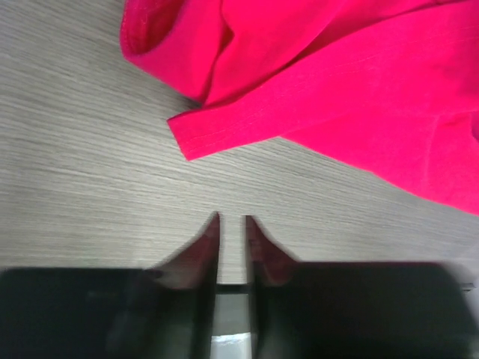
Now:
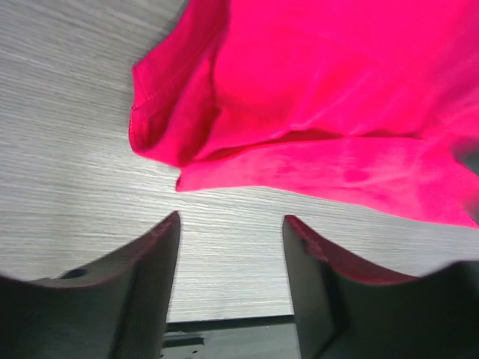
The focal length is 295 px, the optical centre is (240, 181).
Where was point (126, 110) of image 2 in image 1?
[119, 2]
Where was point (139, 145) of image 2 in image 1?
[133, 50]
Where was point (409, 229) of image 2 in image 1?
[404, 205]
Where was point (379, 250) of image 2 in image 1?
[372, 225]
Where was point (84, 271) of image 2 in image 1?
on the gripper
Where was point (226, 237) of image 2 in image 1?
[220, 192]
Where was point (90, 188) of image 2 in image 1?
[62, 108]
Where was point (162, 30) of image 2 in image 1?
out of view
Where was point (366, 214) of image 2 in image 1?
[368, 183]
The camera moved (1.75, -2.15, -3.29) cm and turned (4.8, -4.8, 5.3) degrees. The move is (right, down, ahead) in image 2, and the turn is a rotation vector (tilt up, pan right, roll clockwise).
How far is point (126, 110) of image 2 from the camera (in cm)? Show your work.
Same point in image 1: (119, 2)
Lens distortion: small
With the camera's turn undone = (119, 2) rotated by (-4.8, 4.8, -5.3) degrees = (138, 49)
Disparity in y = 49 - 110 = -61 px
Pixels from centre = 49 - 181 = -132 px
Depth = (focal length * move down - pixels from centre * move ahead) / disparity = (295 * (-2.15) - (-132) * (-3.29)) / (-61) = (-634.25 - 434.28) / (-61) = -1068.53 / (-61) = 17.5 cm
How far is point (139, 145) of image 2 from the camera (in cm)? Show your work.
Same point in image 1: (133, 50)
Lens distortion: small
With the camera's turn undone = (133, 50) rotated by (-4.8, 4.8, -5.3) degrees = (153, 90)
Disparity in y = 90 - 145 = -55 px
Pixels from centre = 90 - 181 = -91 px
Depth = (focal length * move down - pixels from centre * move ahead) / disparity = (295 * (-2.15) - (-91) * (-3.29)) / (-55) = (-634.25 - 299.39) / (-55) = -933.64 / (-55) = 17.0 cm
